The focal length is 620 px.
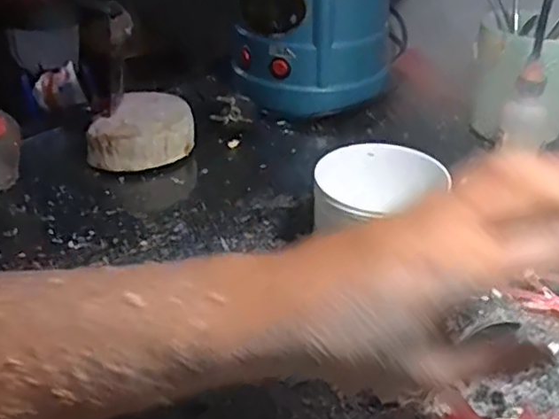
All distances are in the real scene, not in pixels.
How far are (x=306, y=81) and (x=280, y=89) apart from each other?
2.8 cm

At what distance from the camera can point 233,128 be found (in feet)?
1.967

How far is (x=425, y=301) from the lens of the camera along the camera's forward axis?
259 millimetres

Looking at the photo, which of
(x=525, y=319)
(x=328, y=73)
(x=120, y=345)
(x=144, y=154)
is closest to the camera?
(x=120, y=345)

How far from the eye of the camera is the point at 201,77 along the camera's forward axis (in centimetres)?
72.6

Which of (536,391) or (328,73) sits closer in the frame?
(536,391)

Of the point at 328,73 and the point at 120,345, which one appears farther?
the point at 328,73

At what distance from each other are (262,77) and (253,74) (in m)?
0.015

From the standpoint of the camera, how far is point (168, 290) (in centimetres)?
27.1

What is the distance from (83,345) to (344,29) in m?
0.434

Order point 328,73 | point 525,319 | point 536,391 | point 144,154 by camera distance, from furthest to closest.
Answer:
1. point 328,73
2. point 144,154
3. point 525,319
4. point 536,391

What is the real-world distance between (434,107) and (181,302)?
1.638 feet

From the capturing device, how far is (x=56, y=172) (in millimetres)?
551

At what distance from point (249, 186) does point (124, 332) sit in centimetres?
28.2

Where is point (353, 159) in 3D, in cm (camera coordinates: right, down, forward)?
(5.5, -3.7, 45.3)

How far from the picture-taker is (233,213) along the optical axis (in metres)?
0.497

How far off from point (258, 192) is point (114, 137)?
0.426ft

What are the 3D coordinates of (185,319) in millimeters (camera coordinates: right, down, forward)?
(-38, 45, 264)

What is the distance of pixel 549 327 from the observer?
37.9 centimetres

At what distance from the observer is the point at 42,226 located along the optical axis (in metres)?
0.495

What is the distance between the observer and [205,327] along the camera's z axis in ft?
0.853

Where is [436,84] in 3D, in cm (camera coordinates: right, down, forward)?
(18.5, -14.8, 72.1)
